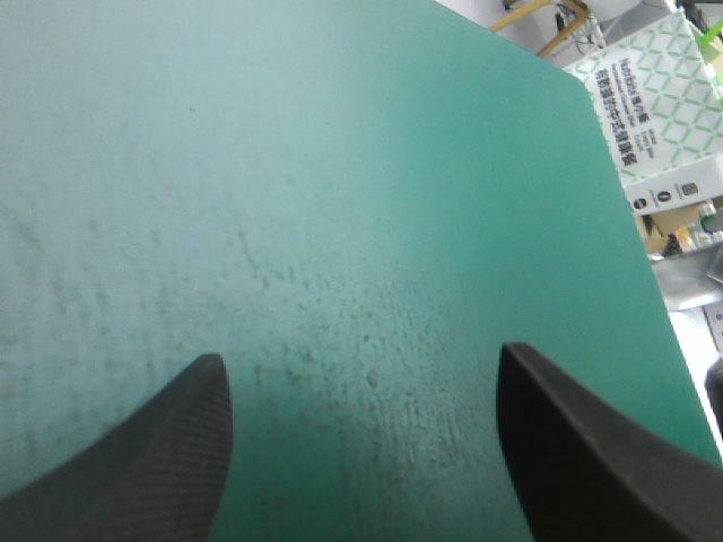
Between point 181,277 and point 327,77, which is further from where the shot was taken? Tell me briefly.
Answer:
point 327,77
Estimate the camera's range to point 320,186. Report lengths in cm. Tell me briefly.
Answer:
Its depth is about 35 centimeters.
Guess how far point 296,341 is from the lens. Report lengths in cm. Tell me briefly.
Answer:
About 30 centimeters.
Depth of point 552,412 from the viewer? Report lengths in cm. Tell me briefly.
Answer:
Point 552,412 sits about 9 centimeters away.
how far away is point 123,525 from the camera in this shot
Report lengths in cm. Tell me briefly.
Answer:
The camera is 7 centimeters from point 123,525.
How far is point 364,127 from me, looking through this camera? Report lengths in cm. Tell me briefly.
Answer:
The depth is 41 centimeters.
